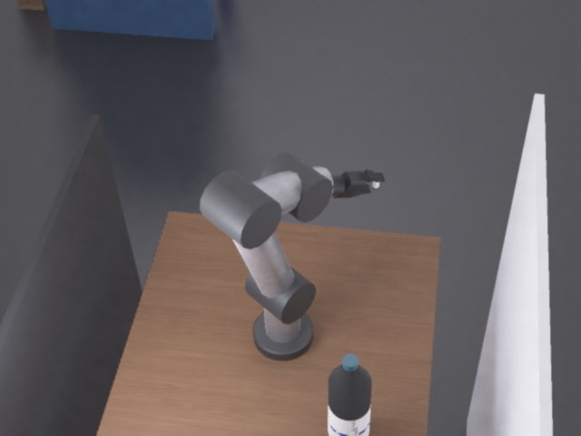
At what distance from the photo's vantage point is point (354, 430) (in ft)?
6.526

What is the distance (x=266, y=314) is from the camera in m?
2.185

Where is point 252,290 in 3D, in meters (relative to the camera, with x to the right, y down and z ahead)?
(-0.084, 0.160, 2.134)

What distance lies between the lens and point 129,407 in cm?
217.5

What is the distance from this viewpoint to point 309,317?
7.494 ft

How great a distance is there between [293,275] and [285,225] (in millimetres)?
432

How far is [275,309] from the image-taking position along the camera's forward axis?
209.9 cm

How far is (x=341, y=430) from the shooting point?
1994 mm

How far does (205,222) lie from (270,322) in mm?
452

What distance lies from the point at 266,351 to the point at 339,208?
1.622 m

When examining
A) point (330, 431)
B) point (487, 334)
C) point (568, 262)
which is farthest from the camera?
point (568, 262)

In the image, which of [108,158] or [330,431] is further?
[108,158]

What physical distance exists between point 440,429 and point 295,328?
1.123 meters

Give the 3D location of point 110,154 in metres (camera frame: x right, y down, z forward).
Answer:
(-0.757, -0.265, 4.036)

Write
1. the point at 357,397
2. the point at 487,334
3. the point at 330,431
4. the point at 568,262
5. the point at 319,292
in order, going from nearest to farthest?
the point at 357,397
the point at 330,431
the point at 319,292
the point at 487,334
the point at 568,262

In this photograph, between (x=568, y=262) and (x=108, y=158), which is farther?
(x=568, y=262)

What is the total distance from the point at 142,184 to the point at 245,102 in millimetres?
636

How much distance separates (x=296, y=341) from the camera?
2.236m

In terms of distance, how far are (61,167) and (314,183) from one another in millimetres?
2234

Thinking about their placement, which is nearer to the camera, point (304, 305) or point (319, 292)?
point (304, 305)

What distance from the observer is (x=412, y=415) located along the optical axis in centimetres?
213.8

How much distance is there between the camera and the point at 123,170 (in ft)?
13.035

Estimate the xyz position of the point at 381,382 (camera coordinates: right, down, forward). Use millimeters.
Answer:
(208, 376, 2197)
